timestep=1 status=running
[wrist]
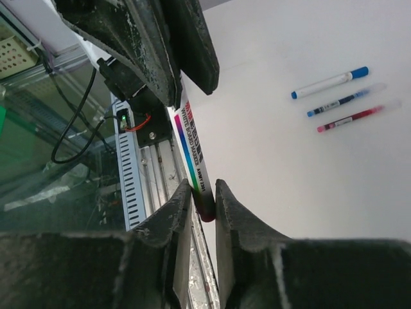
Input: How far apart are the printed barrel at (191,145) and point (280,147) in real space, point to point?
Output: Somewhere around 35.1 cm.
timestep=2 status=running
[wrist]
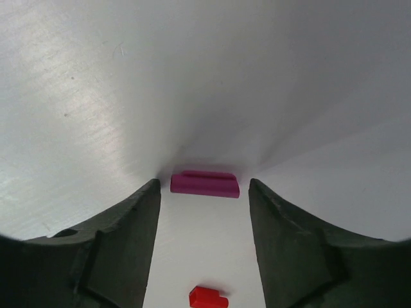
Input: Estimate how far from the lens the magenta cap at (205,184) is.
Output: It's 14.7 cm away.
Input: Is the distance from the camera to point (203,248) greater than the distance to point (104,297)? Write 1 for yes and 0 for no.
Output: 1
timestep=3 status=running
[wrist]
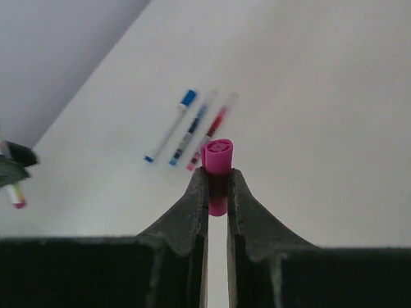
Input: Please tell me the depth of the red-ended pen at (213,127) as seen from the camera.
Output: It's roughly 49.6 cm from the lens.
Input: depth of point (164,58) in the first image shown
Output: 8.4 cm from the camera.
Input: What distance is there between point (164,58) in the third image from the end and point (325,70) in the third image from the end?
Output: They're about 49.2 cm apart.
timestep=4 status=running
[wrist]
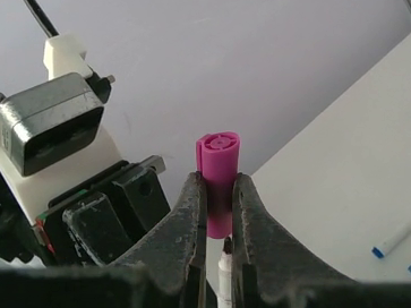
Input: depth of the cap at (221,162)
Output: Approximately 13.4 cm.
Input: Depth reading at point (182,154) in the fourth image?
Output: I'd say 85.6 cm.
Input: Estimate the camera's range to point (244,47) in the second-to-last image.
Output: That's 56.8 cm.
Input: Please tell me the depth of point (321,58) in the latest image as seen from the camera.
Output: Looks like 88.0 cm.
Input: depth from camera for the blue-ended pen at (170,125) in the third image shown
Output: I'd say 53.9 cm.
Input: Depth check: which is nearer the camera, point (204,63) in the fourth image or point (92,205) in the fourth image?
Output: Point (92,205) in the fourth image is closest.
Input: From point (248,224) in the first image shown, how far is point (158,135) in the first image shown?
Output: I'd say 43.4 cm.
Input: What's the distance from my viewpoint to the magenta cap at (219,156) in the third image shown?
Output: About 13.1 cm from the camera.
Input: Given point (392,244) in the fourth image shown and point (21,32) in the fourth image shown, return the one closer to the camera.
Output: The nearer one is point (392,244) in the fourth image shown.
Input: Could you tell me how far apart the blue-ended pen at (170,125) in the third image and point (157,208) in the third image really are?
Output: It comes to 14.3 cm.
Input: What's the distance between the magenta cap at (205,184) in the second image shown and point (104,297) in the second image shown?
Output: I'd say 8.4 cm.
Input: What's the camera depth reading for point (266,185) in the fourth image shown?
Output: Around 77.3 cm.
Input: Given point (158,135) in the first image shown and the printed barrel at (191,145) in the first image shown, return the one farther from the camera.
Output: Point (158,135) in the first image shown is more distant.
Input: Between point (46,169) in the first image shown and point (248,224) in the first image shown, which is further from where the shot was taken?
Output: I'd go with point (46,169) in the first image shown.
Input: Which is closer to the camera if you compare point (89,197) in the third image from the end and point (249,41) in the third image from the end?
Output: That's point (249,41) in the third image from the end.
